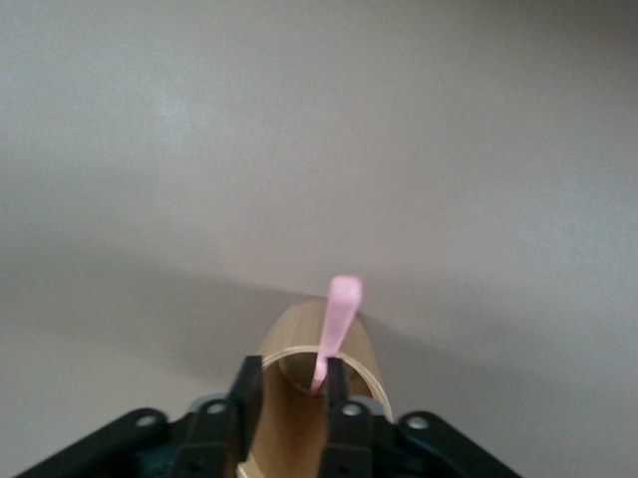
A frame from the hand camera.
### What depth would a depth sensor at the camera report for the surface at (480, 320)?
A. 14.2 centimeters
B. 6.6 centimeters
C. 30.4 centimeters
C

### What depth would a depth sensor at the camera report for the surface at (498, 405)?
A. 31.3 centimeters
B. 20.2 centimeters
A

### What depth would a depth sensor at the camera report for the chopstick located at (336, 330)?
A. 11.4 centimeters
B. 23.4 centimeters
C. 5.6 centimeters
B

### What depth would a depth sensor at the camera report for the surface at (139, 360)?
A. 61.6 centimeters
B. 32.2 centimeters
B

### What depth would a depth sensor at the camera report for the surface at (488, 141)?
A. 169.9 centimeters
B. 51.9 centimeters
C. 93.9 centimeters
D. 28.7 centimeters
D

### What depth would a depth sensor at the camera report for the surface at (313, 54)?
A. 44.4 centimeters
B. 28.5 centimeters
B

